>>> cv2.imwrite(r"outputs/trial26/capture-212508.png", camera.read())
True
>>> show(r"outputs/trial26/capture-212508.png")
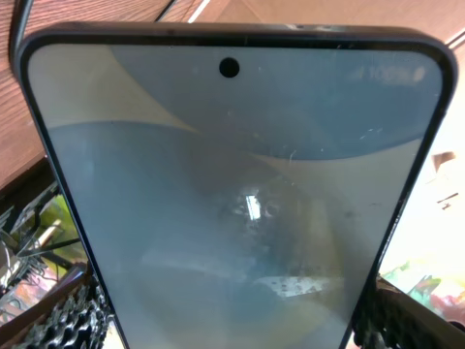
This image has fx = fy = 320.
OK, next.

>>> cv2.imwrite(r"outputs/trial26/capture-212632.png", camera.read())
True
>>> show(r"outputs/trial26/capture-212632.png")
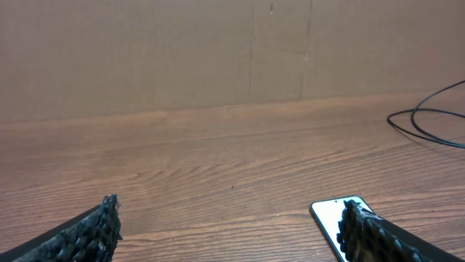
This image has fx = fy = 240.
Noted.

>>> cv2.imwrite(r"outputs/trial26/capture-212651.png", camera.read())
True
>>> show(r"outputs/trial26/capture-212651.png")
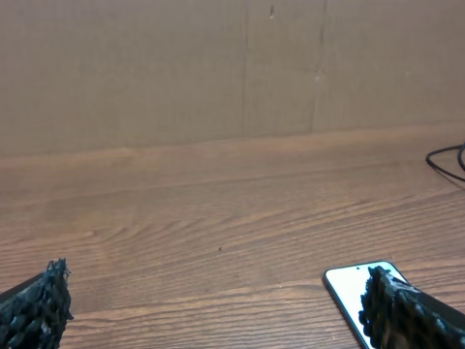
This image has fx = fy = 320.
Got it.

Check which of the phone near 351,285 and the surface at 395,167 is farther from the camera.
The surface at 395,167.

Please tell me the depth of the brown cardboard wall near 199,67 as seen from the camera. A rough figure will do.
0.57 m.

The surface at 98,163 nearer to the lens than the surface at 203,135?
Yes.

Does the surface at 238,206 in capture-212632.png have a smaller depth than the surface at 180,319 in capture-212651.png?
No.

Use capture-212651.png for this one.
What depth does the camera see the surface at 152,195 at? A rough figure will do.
0.46 m.

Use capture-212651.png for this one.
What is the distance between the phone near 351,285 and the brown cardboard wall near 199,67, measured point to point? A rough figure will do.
0.44 m.

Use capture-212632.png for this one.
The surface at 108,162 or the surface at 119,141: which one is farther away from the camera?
The surface at 119,141.

